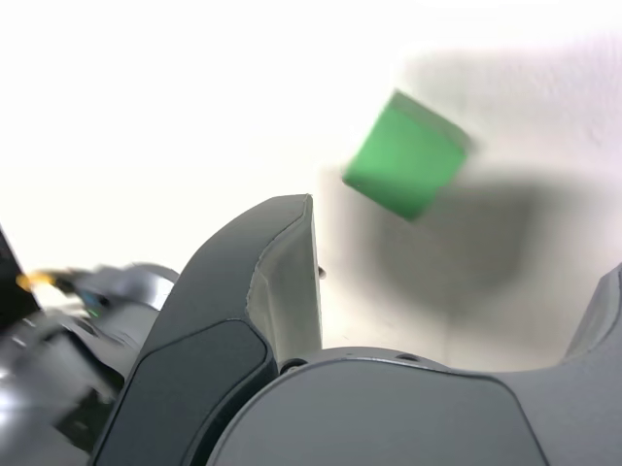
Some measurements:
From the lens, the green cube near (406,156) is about 16.1 cm away.
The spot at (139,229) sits 28.8 cm from the camera.
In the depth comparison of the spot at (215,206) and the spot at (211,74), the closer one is the spot at (211,74).
